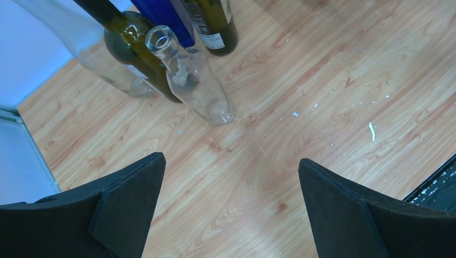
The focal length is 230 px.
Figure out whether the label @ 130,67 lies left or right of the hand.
Left.
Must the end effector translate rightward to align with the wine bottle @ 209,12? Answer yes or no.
No.
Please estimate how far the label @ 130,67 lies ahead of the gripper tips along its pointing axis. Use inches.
8.0 inches.
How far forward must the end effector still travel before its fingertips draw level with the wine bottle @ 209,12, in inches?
11.8 inches.
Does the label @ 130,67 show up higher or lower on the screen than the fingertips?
Higher.
